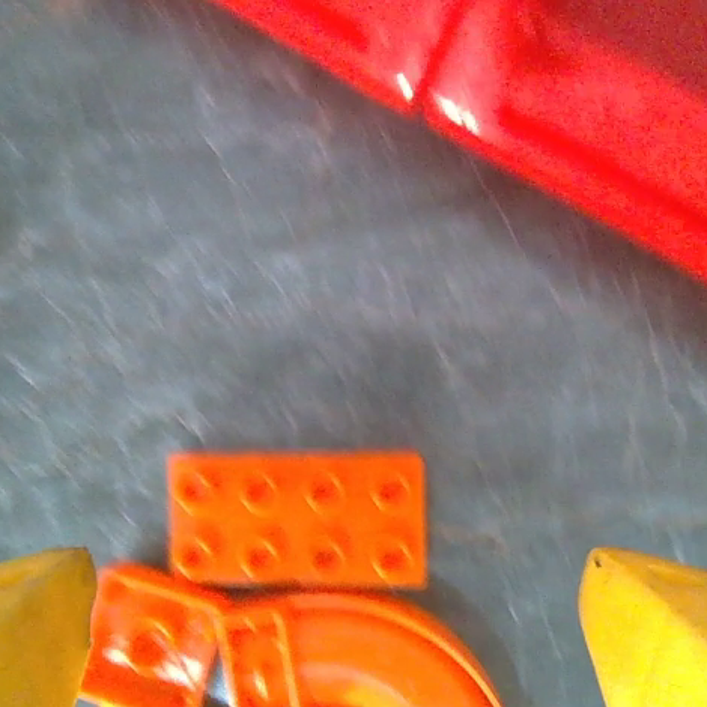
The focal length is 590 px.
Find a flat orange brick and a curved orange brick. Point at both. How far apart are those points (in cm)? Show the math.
Flat orange brick: pixel (297, 519), depth ≈ 14.2 cm
Curved orange brick: pixel (369, 662), depth ≈ 13.9 cm
Gap across the image ≈ 3.7 cm
Depth gap = 14.2 - 13.9 = 0.3 cm
Straight-line distance = √(gap across the image² + depth gap²) = √(3.7² + 0.3²) = 3.7 cm
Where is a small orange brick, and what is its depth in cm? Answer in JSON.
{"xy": [152, 649], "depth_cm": 14.3}
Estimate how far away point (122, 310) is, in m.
0.162
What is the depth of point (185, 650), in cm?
14.2
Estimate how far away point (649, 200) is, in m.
0.117
